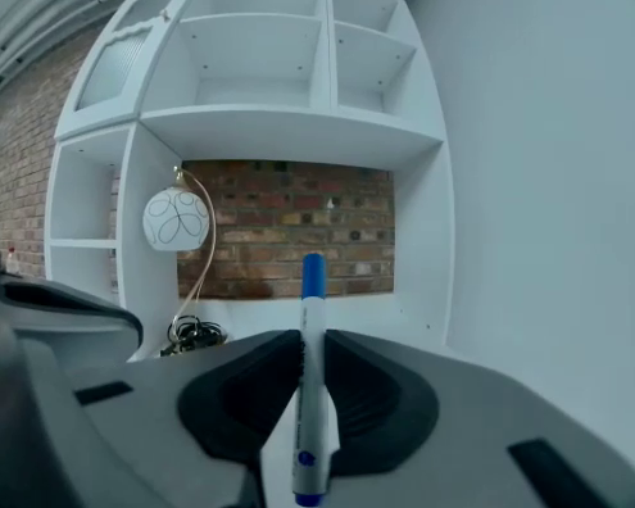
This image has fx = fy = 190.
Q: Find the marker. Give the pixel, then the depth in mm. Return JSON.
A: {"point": [311, 390], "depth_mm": 102}
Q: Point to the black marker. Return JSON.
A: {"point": null}
